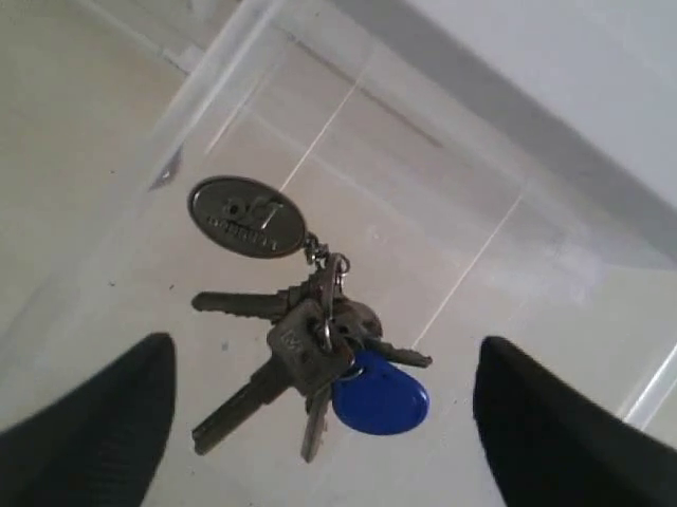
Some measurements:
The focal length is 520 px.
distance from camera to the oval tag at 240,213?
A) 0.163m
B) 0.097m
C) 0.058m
A
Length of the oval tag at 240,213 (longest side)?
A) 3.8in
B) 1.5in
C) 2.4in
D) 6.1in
B
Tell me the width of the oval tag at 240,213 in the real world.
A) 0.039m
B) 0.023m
B
